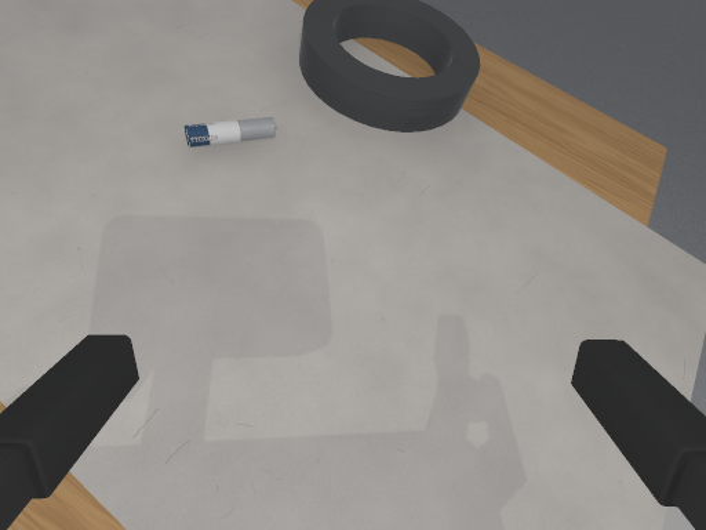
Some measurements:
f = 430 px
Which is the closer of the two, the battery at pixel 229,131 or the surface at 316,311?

It looks like the surface at 316,311 is nearer.

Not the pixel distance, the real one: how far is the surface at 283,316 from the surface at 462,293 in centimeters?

8 centimetres or so.

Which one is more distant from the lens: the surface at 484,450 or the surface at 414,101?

The surface at 414,101 sits farther back.

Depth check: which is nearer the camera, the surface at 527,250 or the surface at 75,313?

The closer one is the surface at 75,313.

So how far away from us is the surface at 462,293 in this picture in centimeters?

Roughly 20 centimetres.

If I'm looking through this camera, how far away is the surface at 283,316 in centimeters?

It's about 18 centimetres away.

